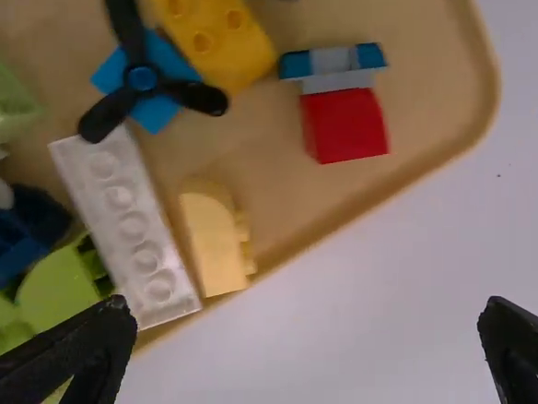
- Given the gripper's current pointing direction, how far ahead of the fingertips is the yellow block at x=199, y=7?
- 9.0 centimeters.
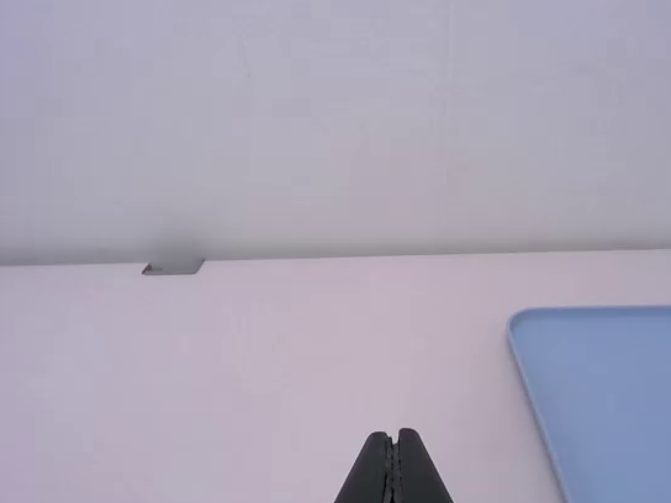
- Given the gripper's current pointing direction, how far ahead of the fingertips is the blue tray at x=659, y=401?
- 22.1 centimeters.
